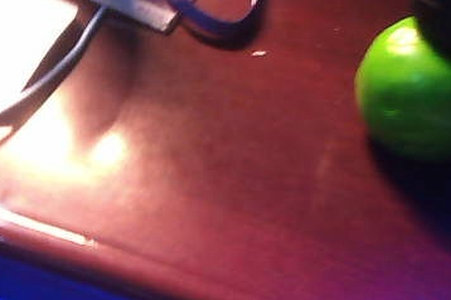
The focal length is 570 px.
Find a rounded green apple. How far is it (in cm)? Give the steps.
Pixel: (431, 105)
Edge pixels: (405, 155), (448, 57)
Apparent span = √((448 - 405)² + (155 - 57)²) = 107 px
Real span ≈ 5.9 cm
Depth = focal length × real span / apparent span = 570 × 5.9 / 107 = 31.4 cm
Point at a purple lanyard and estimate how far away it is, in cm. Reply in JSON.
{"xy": [212, 27], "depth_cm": 38.4}
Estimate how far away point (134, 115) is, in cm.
32.8
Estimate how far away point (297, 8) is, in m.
0.430
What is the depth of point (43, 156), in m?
0.298
